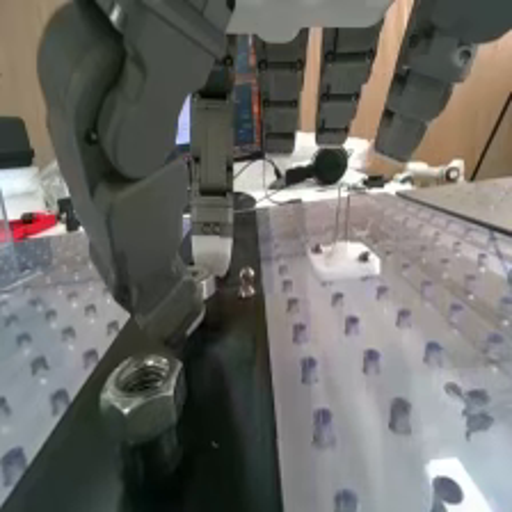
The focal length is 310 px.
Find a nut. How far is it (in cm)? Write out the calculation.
Location: (142, 398)
Edge pixels: (101, 398), (184, 398)
Span in pixels = 184 - 101 = 83 px
Physical span ≈ 2.0 cm
Distance = focal length · physical span / span in pixels = 310 · 2.0 / 83 = 7.5 cm
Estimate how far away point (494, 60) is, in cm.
247.0
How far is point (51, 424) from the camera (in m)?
0.111
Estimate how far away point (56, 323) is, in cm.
18.0
